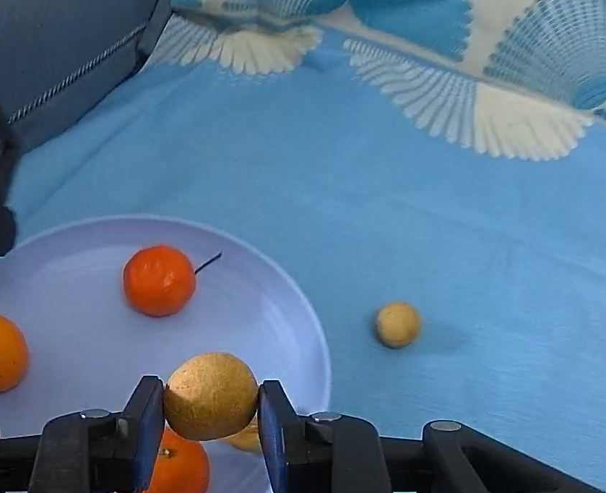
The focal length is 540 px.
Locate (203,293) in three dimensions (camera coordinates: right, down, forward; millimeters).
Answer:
(-52, 25, 282)

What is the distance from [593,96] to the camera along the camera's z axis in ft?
1.584

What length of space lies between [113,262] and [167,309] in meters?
0.048

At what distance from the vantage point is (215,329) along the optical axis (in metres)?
0.269

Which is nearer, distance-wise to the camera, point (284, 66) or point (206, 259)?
point (206, 259)

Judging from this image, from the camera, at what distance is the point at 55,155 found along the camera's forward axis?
349 millimetres

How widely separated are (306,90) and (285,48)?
0.262ft

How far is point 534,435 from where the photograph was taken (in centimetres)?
25.4

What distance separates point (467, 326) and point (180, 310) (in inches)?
6.42

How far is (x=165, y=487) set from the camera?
0.187 m

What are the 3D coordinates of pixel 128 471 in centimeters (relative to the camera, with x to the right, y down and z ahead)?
(-3.0, 4.1, 8.8)

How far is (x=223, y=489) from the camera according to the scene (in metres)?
0.204

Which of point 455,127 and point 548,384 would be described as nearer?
point 548,384

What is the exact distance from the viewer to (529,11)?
1.511 ft

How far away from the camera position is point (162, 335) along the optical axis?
263mm

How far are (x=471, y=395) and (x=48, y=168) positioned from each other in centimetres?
30.1

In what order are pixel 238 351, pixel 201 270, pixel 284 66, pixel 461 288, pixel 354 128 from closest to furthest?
pixel 238 351, pixel 201 270, pixel 461 288, pixel 354 128, pixel 284 66

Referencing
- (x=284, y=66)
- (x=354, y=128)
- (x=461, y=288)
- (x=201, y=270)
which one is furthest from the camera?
(x=284, y=66)

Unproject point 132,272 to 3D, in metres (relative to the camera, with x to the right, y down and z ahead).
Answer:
(-0.086, 0.013, 0.265)

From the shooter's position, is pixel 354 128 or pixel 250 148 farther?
pixel 354 128

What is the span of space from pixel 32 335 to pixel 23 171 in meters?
0.140

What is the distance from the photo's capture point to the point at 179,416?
0.121 metres

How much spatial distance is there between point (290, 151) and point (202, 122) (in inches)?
2.95
